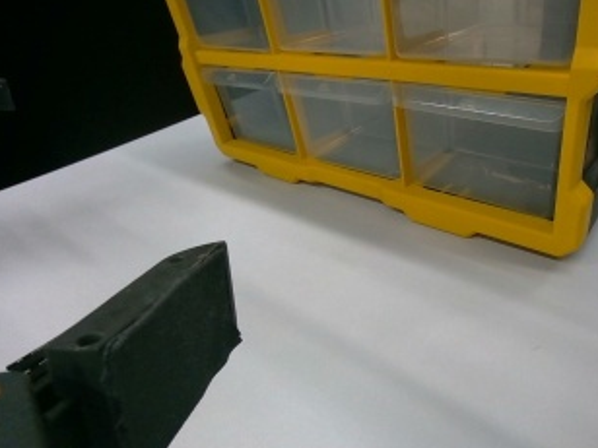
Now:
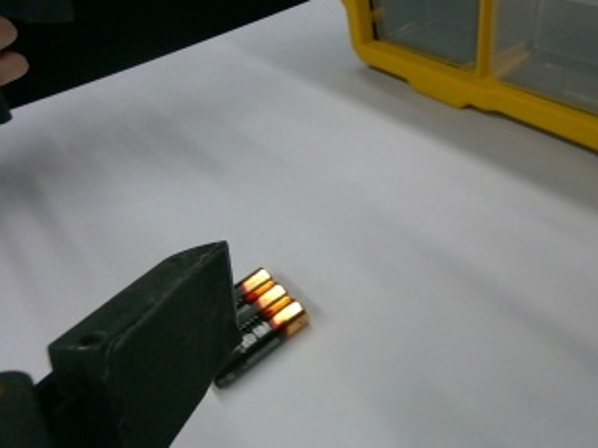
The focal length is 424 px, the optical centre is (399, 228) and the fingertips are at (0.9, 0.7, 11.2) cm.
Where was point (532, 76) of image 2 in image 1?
[344, 153]
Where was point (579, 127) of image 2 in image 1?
[365, 185]
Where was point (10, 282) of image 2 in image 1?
out of view
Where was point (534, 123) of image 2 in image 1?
[341, 186]
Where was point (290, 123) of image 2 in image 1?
[157, 210]
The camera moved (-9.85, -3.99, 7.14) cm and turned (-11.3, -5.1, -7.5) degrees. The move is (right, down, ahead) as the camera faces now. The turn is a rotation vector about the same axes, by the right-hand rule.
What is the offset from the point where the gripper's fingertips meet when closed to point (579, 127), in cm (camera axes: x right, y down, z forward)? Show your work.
Same point in image 1: (365, 185)
Lens distortion: small
With the camera's turn undone = (365, 185) rotated by (11.3, 5.1, 7.5) degrees = (414, 96)
Parallax in x = 414 - 579 = -165 px
Pixels from centre = 414 - 399 = 15 px
Depth = (focal length · move right - pixels from centre · move ahead) / parallax = (424 · (-9.85) - 15 · 7.14) / (-165) = (-4176.4 - 107.1) / (-165) = -4283.5 / (-165) = 26.0 cm
Right of the camera = (x - centre x) · depth / focal length = (579 - 399) · 26.0 / 424 = 11.0 cm
Down from the camera = (y - centre y) · depth / focal length = (127 - 228) · 26.0 / 424 = -6.2 cm
Offset = (right, down, depth) - fingertips = (11.0, -6.2, 26.0) - (0.9, 0.7, 11.2) = (10.1, -6.9, 14.8) cm
Is that point where the fingertips would close? no
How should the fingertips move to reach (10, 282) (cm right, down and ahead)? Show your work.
Same point in image 1: out of view, so can't triangulate
Depth ≈ 24.0 cm
Right of the camera ≈ -22.2 cm
Down from the camera ≈ 3.1 cm
Offset = (right, down, depth) - fingertips = (-22.2, 3.1, 24.0) - (0.9, 0.7, 11.2) = (-23.1, 2.4, 12.8) cm
Is that point where the fingertips would close? no
